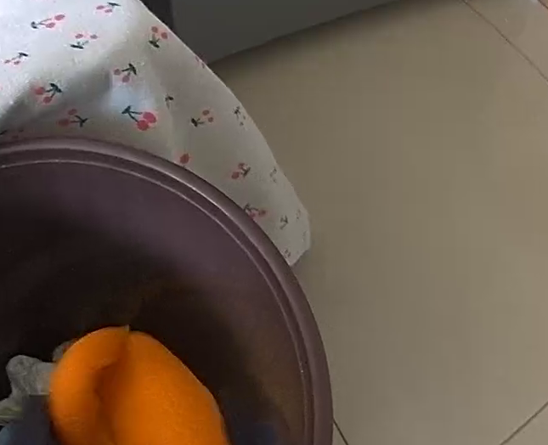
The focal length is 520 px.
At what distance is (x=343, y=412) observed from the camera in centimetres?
45.8

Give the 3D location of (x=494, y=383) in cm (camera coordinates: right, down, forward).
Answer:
(23.5, 15.4, 48.9)

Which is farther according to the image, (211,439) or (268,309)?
(268,309)

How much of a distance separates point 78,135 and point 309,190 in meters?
0.345

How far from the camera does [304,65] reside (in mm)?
656

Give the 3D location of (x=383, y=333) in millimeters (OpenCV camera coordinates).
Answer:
(110, 104, 499)

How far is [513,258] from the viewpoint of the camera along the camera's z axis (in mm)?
559

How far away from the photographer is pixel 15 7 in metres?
0.249

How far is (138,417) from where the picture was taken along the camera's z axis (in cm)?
9.8

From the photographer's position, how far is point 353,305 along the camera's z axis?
1.670 ft

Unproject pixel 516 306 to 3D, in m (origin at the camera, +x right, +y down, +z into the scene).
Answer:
(0.274, 0.082, 0.533)

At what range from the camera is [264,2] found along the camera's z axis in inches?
22.01

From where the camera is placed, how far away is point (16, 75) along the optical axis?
0.699 ft

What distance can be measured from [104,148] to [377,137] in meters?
0.439

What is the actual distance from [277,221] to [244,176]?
0.230 ft

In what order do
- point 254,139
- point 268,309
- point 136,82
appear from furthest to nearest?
point 254,139 → point 136,82 → point 268,309

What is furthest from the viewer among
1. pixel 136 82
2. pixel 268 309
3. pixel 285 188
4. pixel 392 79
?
pixel 392 79

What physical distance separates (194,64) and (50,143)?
0.092 meters

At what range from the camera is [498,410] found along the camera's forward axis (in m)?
0.476

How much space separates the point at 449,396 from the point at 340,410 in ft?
0.378

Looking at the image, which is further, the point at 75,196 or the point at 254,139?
the point at 254,139

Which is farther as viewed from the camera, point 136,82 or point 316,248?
point 316,248
